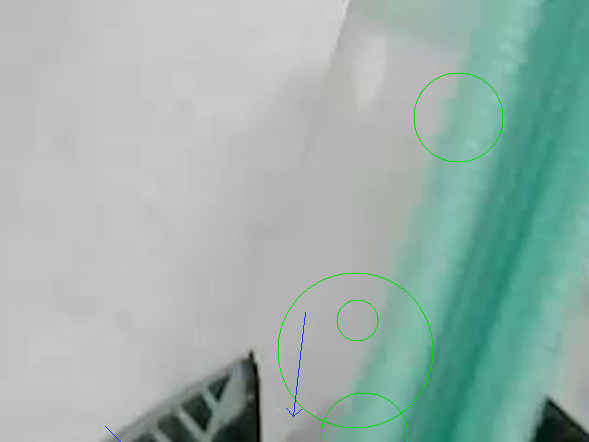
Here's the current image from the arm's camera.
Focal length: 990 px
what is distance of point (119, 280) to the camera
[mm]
Estimated at 261 millimeters.
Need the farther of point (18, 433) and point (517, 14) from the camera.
Point (18, 433).
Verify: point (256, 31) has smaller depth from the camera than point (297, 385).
No
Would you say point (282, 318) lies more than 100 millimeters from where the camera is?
Yes
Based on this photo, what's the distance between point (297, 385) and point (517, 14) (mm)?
~139 millimeters
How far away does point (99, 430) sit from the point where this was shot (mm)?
Roughly 245 millimeters from the viewpoint.
